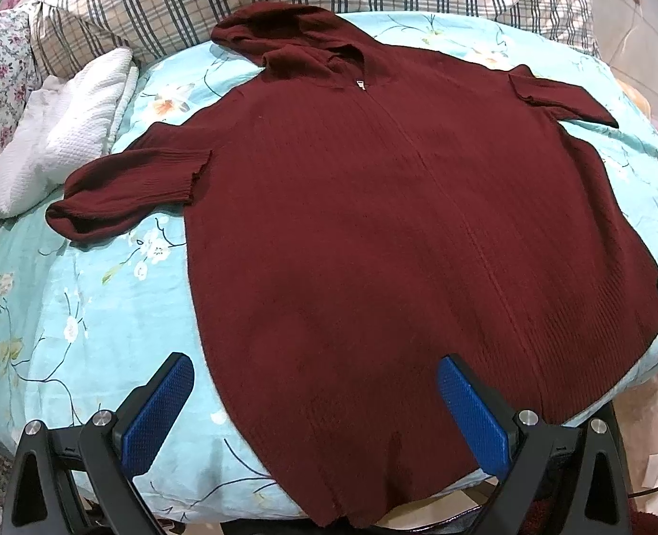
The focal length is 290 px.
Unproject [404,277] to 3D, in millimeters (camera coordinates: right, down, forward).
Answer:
(53, 7, 201)

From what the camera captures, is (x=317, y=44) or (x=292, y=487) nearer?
(x=292, y=487)

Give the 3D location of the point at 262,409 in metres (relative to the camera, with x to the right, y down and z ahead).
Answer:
(-0.041, 0.089, 0.166)

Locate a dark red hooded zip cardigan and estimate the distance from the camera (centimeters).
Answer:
(393, 216), 22.9 centimeters

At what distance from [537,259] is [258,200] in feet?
0.813

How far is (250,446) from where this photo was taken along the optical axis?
155 mm

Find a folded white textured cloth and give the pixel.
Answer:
[60,131]

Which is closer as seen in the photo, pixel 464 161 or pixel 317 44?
pixel 464 161

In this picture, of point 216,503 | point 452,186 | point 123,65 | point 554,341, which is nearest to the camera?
point 216,503

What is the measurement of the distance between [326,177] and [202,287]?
5.66 inches

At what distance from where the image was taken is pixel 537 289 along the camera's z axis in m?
0.189

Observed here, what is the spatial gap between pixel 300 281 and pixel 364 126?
20.0 centimetres

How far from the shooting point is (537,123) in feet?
0.935

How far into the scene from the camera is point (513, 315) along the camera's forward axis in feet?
0.600

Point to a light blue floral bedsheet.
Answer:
(83, 322)

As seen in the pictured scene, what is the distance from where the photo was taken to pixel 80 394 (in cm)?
16.9

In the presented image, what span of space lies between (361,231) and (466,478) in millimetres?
197

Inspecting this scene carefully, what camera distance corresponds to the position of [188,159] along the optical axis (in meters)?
0.289

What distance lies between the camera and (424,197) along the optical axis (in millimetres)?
239

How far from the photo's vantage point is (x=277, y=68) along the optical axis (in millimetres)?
357
